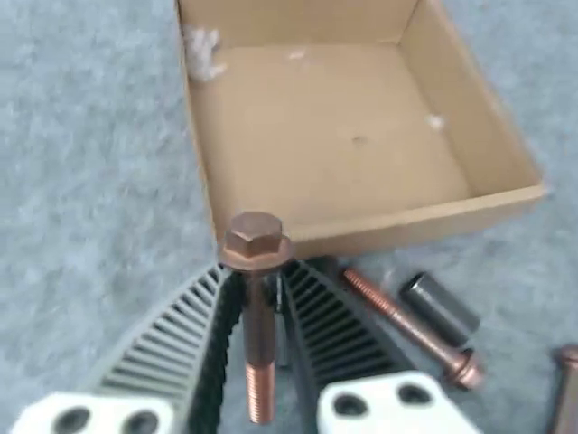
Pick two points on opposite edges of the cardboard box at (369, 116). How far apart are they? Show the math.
Actual size ≈ 16.5 cm
Endpoints: (194, 133), (500, 105)
Apparent size = √((500 − 194)² + (133 − 105)²) = 307 px
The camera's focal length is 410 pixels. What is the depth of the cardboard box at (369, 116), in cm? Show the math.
Distance from the camera = focal length × actual size / apparent size = 410 × 16.5 / 307 = 22.0 cm
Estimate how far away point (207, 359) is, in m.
0.086
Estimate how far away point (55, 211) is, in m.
0.190
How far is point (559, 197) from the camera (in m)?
0.252
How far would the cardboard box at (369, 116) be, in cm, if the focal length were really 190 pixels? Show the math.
Distance from the camera = focal length × actual size / apparent size = 190 × 16.5 / 307 = 10.2 cm
